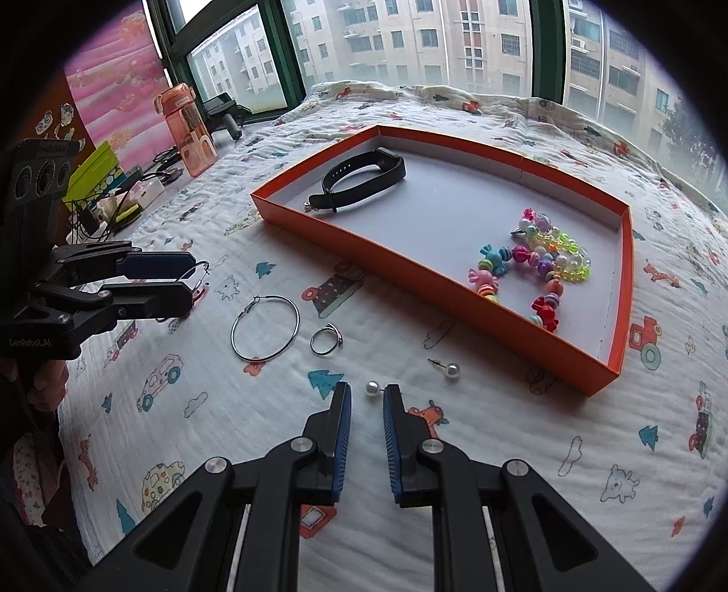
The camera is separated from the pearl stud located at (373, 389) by 13.3 centimetres.
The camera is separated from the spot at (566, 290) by 15.0 centimetres.
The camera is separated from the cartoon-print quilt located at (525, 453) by 9.9 centimetres.
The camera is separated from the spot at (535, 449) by 9.9 centimetres.
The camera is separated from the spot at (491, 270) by 16.1 centimetres.
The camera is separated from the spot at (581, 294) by 14.5 centimetres.
